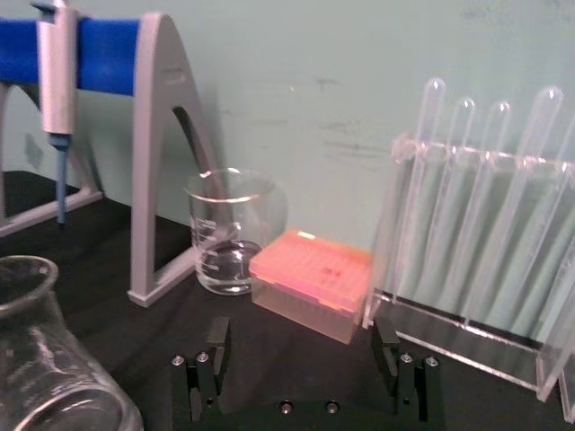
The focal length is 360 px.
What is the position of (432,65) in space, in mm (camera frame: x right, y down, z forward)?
(123, -126, 294)

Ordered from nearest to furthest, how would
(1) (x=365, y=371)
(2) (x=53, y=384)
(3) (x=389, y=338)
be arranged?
(3) (x=389, y=338)
(2) (x=53, y=384)
(1) (x=365, y=371)

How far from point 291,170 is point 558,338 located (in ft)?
0.949

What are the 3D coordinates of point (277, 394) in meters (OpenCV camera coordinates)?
(-0.006, 0.144, 0.282)

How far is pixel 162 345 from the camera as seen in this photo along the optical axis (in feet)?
1.064

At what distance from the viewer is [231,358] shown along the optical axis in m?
0.313

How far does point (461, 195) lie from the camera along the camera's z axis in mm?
322

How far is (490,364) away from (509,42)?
267mm

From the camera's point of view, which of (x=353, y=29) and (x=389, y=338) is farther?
(x=353, y=29)

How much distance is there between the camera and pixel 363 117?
34.1 centimetres

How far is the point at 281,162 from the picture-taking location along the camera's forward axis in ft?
1.344

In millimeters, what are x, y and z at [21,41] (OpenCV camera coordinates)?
(-302, -199, 402)

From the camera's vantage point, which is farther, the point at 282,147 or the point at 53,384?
the point at 282,147

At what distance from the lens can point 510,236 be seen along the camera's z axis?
31.5 centimetres

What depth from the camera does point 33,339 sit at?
0.179 meters

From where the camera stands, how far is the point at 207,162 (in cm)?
40.8

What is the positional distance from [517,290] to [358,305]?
15.2cm

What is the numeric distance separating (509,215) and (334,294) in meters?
0.168

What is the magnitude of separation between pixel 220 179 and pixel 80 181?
1.243ft

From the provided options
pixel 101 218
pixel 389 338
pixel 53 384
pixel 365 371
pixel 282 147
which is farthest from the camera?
pixel 101 218

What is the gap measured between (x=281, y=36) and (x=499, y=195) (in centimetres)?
25.3

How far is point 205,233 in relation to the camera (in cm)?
35.7

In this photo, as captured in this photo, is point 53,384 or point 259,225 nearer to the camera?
point 53,384
